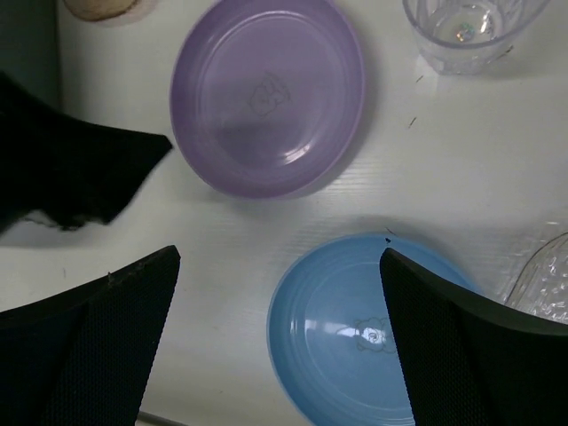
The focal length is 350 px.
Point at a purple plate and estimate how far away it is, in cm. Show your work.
Position in the image: (269, 79)
Endpoints: (170, 99), (363, 99)
Size in pixels = 363 - 170 = 193 px
Real size ≈ 19.4 cm
Distance = focal length * real size / size in pixels = 350 * 19.4 / 193 = 35.2 cm
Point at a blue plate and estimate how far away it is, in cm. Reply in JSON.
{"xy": [332, 348], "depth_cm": 33.3}
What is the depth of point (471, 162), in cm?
28.4
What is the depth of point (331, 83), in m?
0.320
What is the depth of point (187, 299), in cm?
39.6
